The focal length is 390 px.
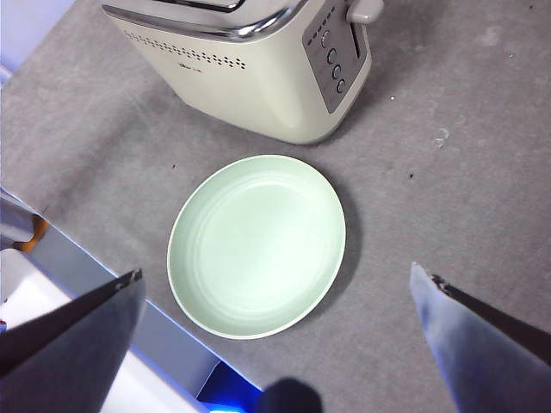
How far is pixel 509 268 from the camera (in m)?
0.331

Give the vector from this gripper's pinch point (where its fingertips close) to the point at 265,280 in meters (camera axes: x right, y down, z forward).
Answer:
(-0.017, 0.053, 0.267)

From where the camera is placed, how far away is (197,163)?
50.0 cm

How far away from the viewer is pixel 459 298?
10.8cm

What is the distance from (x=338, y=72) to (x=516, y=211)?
0.206 meters

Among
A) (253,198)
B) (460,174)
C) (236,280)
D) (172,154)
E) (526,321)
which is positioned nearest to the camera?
(526,321)

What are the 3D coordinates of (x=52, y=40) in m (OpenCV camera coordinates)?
(-0.439, -0.316, 0.742)

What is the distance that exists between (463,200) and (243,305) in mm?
238

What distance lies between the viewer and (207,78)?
391mm

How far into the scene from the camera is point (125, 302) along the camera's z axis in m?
0.112

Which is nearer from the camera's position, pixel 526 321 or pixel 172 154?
pixel 526 321

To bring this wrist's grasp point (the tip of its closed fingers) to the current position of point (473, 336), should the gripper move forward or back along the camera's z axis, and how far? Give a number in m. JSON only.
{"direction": "back", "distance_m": 0.034}

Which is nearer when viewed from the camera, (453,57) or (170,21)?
(170,21)

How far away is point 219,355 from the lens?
392 millimetres

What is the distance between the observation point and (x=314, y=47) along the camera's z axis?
332 mm

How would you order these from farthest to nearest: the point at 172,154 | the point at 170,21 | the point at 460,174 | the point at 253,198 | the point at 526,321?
the point at 172,154 → the point at 253,198 → the point at 460,174 → the point at 170,21 → the point at 526,321

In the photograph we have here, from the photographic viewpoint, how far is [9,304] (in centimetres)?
52.3

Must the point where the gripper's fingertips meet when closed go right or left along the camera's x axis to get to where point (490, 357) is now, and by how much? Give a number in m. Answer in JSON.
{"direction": "right", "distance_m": 0.050}

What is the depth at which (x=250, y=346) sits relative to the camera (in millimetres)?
384

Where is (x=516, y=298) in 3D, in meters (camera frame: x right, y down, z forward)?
(0.192, 0.077, 0.321)

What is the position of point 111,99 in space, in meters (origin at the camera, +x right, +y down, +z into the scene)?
(-0.266, -0.165, 0.608)

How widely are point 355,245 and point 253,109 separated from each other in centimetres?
17.4

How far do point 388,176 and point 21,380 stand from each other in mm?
368

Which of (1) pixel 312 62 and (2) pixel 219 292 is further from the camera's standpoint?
(2) pixel 219 292

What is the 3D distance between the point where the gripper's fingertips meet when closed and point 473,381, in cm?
6.3

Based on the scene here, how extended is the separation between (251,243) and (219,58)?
0.191 metres

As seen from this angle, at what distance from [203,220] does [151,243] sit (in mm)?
77
